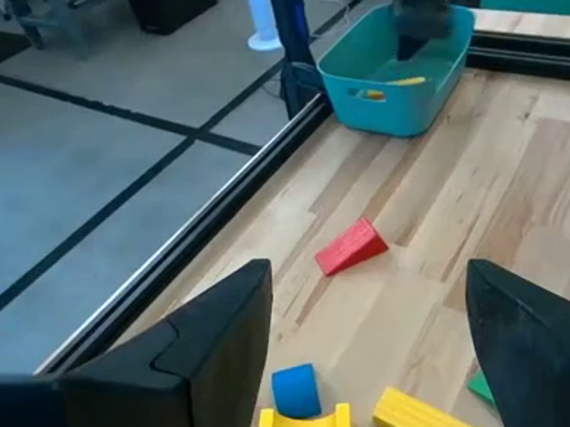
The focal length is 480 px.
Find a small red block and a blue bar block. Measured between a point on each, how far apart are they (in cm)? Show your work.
Small red block: pixel (359, 245), depth ≈ 42.7 cm
Blue bar block: pixel (293, 380), depth ≈ 34.0 cm
Gap across the image ≈ 10.3 cm
Depth gap = 42.7 − 34.0 = 8.7 cm
Total distance = √(gap across the image² + depth gap²) = √(10.3² + 8.7²) = 13.5 cm
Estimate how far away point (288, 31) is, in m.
2.135
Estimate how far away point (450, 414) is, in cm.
32.6
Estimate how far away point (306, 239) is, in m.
0.467
